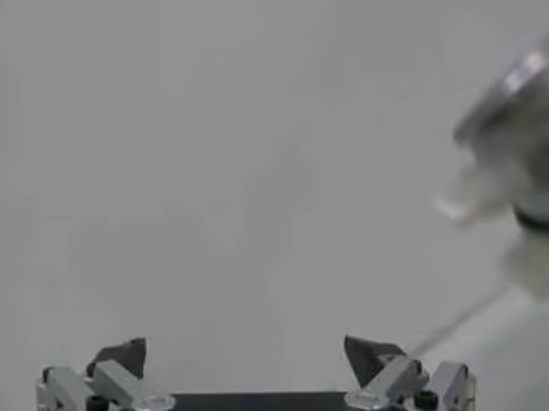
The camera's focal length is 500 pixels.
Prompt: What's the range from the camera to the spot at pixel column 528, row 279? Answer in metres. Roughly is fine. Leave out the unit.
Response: 0.32

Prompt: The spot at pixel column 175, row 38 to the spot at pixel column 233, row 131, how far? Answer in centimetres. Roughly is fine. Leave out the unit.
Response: 15

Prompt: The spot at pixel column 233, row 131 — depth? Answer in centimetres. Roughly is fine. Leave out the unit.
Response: 67

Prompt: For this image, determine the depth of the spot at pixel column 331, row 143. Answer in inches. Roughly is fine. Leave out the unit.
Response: 26

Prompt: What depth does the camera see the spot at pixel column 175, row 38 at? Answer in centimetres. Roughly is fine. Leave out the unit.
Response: 67

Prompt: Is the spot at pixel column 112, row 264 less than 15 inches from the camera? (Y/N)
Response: N.

